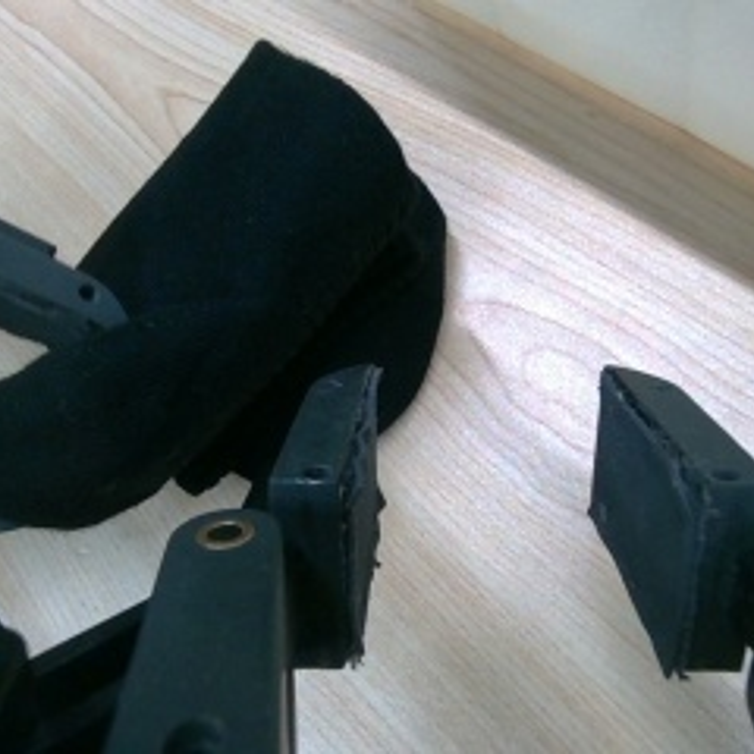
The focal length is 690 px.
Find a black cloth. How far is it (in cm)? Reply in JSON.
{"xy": [265, 259], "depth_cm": 12.7}
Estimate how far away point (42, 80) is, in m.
0.23
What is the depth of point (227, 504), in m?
0.16
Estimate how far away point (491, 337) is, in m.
0.16
